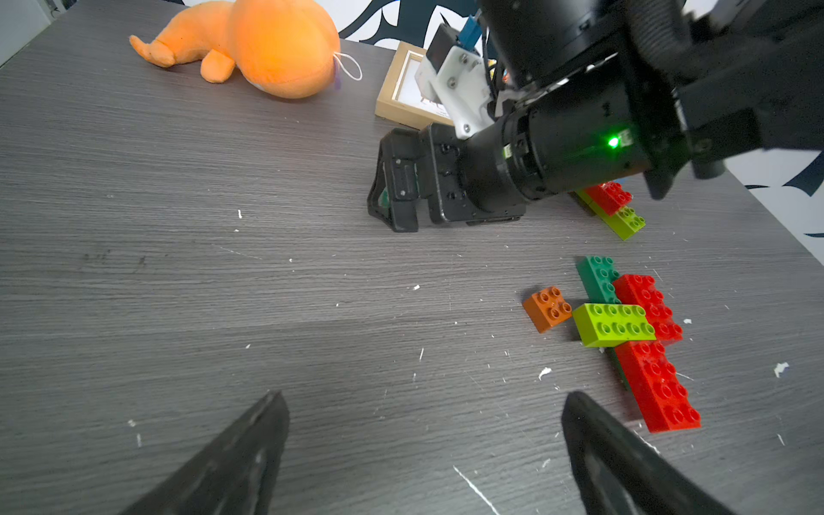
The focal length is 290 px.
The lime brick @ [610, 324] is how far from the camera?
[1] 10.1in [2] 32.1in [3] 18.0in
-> [1]
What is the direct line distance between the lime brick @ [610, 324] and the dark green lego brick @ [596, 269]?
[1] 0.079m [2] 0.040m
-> [1]
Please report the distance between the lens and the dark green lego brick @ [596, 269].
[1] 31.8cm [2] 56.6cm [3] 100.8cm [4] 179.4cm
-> [1]
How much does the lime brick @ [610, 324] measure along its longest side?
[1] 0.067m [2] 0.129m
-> [1]
